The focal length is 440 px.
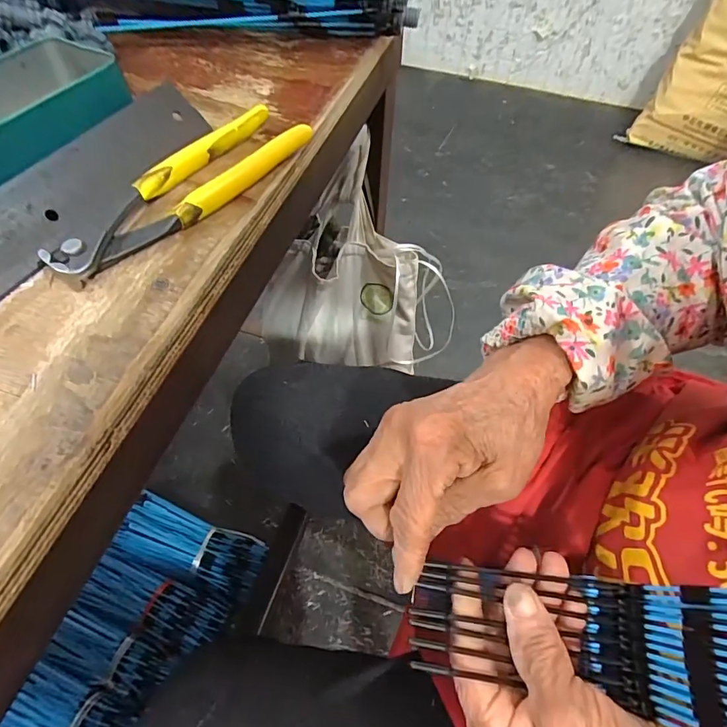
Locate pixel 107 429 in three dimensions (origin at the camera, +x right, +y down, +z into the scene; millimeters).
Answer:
(-106, 27, 181)

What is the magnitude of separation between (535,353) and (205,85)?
0.988ft

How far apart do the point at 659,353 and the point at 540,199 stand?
1502 millimetres

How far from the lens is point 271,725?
255 mm

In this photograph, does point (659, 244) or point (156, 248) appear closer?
point (156, 248)

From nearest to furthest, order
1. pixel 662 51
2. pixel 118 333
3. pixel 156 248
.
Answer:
pixel 118 333 → pixel 156 248 → pixel 662 51

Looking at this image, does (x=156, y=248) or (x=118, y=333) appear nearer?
(x=118, y=333)

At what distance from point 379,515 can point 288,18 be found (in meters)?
0.365

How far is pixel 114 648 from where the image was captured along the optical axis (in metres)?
0.718

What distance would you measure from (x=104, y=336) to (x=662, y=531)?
30.2 centimetres

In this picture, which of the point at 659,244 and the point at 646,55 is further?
the point at 646,55

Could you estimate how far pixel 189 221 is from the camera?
23.6 centimetres

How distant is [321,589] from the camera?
2.748 feet

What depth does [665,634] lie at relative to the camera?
0.214 metres

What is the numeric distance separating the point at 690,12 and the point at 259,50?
2152 millimetres

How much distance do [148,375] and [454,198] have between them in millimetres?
1520

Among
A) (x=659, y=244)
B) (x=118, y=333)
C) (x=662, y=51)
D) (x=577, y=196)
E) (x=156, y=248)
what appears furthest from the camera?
(x=662, y=51)

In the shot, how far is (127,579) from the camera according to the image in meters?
0.764

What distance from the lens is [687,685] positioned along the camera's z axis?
19.8 cm

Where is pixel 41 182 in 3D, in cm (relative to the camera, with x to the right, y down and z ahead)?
(-16.4, -9.3, 22.4)

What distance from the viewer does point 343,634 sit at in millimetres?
803

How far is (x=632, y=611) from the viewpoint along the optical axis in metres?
0.231

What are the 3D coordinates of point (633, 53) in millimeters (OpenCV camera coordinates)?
(1115, -1279, 1812)
